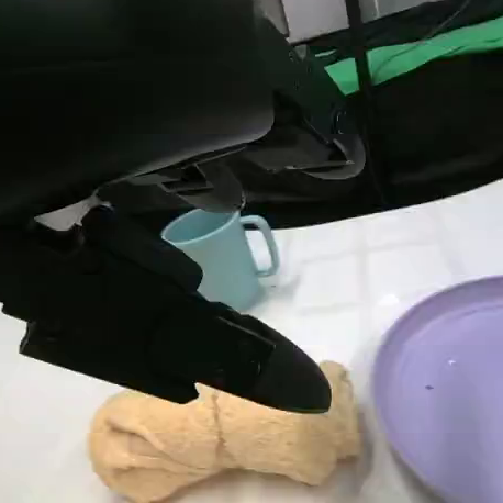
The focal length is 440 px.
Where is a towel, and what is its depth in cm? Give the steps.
Location: (221, 443)
Opposite edges: (90, 458), (357, 417)
Size in the image = sqrt((357 - 90)**2 + (458 - 417)**2) = 270 px
Real size ~ 17.1 cm
Distance = focal length * real size / size in the image = 440 * 17.1 / 270 = 27.9 cm
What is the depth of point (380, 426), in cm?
28.8
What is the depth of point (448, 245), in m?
0.443
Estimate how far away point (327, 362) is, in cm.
29.1
